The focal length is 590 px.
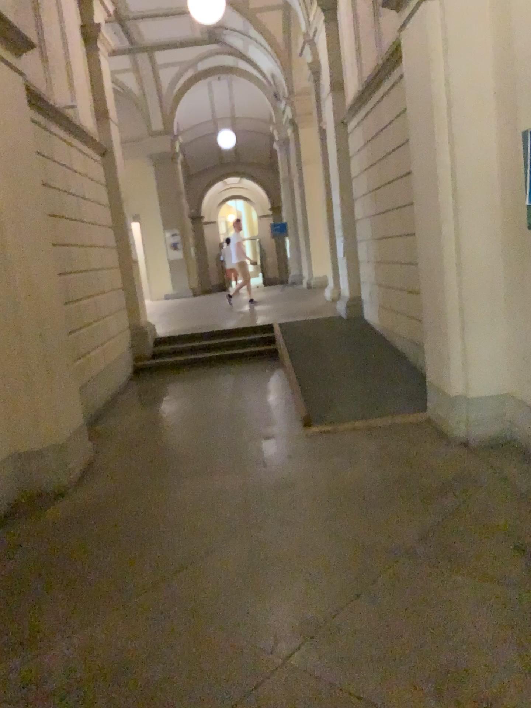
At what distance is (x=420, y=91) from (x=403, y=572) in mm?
3014

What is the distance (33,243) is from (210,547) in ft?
7.70

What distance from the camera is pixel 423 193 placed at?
12.9 feet

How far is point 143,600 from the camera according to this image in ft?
8.61

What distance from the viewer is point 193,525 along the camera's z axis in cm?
330

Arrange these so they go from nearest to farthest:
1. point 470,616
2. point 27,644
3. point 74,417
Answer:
point 470,616
point 27,644
point 74,417

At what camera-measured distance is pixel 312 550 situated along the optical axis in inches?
113

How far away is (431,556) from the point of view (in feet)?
8.84

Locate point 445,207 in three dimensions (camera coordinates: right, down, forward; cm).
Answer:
(116, -94, 386)

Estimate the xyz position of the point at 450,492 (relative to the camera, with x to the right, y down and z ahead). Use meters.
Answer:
(1.03, 0.79, 3.33)

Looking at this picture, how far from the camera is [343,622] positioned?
90.9 inches

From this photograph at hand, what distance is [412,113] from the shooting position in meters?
4.06

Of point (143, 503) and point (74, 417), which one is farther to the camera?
point (74, 417)

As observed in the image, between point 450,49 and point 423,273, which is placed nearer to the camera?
point 450,49

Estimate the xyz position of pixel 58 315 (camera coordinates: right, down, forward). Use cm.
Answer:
(-148, -26, 422)

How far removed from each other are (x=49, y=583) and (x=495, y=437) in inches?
115

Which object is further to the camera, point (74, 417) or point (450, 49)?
point (74, 417)

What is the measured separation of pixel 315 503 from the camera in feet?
11.2

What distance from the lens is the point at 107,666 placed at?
2.21 metres

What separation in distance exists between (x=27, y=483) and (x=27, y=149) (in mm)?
2236

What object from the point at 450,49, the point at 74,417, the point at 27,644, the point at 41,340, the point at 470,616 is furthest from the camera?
the point at 74,417

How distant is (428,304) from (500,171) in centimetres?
97

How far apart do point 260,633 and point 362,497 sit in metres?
1.27
